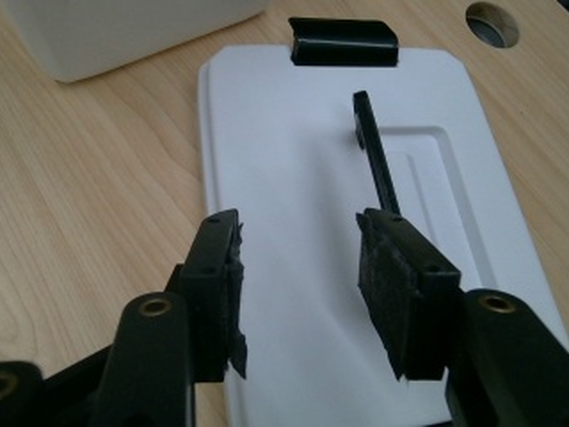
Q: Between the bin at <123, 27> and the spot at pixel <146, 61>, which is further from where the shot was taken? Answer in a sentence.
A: The spot at pixel <146, 61>, it's more distant.
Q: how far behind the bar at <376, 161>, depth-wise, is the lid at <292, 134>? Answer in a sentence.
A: My estimate is 0.037 metres.
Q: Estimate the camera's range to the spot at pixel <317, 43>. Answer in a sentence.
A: It's 0.234 metres away.
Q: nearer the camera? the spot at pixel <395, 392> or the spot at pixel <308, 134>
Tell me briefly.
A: Looks like the spot at pixel <395, 392>.
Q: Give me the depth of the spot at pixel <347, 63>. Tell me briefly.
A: Roughly 0.242 metres.
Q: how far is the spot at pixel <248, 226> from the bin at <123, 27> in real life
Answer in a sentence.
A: My estimate is 0.134 metres.
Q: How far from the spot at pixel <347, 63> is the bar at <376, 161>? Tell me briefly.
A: Approximately 0.094 metres.
